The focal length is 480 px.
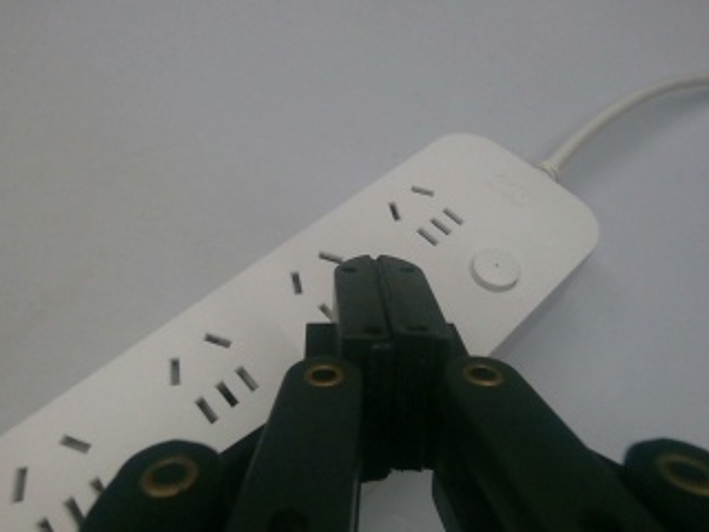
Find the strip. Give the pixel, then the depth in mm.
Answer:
(129,389), 121 mm

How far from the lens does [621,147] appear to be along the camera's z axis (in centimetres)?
23.4

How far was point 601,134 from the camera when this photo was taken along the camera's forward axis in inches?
9.36

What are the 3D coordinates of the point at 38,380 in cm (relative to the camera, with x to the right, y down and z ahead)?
(-10.3, 3.7, 15.0)

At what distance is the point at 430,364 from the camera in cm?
7.6

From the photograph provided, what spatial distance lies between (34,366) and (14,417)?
0.017 meters

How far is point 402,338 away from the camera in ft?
0.249

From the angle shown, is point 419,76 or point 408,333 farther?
point 419,76

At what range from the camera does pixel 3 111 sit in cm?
21.4

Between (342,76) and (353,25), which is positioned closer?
(342,76)

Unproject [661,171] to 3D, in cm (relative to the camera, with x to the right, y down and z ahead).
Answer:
(13.9, -4.3, 22.7)

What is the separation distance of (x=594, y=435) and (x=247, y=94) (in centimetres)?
20.5

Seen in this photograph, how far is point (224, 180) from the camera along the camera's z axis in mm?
203

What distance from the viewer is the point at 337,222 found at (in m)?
0.157

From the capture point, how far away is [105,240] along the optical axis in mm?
181

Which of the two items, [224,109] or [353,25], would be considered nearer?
[224,109]
